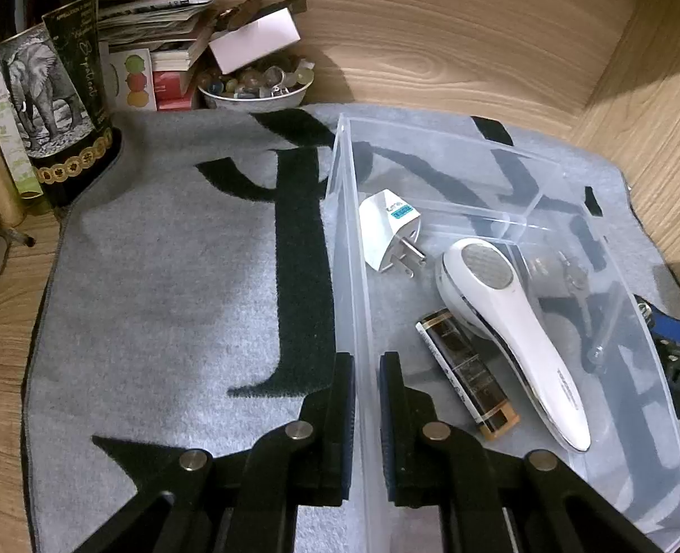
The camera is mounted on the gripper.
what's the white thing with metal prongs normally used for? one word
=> Power
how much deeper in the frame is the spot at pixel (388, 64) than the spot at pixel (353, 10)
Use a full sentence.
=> Compared with the spot at pixel (353, 10), the spot at pixel (388, 64) is farther from the lens by 0.058 metres.
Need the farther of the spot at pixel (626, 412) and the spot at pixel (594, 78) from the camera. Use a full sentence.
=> In terms of distance to the camera, between the spot at pixel (626, 412) and the spot at pixel (594, 78) the larger belongs to the spot at pixel (594, 78).
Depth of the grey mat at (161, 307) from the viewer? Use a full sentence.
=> From the lens, the grey mat at (161, 307) is about 0.177 metres away.
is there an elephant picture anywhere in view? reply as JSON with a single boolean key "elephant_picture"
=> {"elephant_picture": true}
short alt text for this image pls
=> Gripper over a clear plastic tray of small items
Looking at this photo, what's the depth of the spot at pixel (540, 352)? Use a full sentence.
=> Measured from the camera, the spot at pixel (540, 352) is 0.165 metres away.
